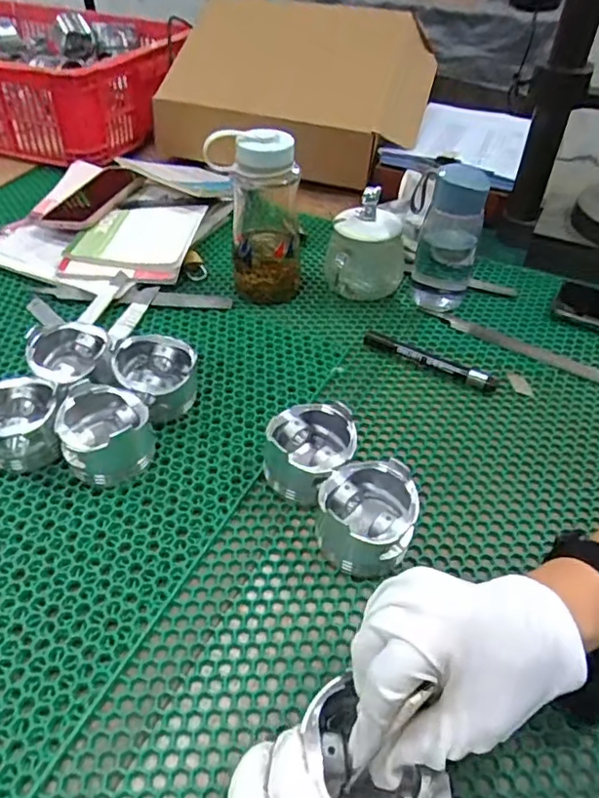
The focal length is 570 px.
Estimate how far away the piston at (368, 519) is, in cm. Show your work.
Edge pixels: (368, 461), (368, 578)
Real size ≈ 9.0 cm
Apparent size = 578 − 461 = 117 px
Depth = focal length × real size ÷ apparent size = 570 × 9.0 ÷ 117 = 43.8 cm
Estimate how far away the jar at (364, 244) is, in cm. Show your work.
Edge pixels: (366, 187), (366, 302)
Real size ≈ 13.5 cm
Apparent size = 302 − 187 = 115 px
Depth = focal length × real size ÷ apparent size = 570 × 13.5 ÷ 115 = 66.9 cm
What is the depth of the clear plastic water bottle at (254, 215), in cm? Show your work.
Edge pixels: (246, 130), (279, 303)
Real size ≈ 19.7 cm
Apparent size = √((279 − 246)² + (303 − 130)²) = 176 px
Depth = focal length × real size ÷ apparent size = 570 × 19.7 ÷ 176 = 63.8 cm
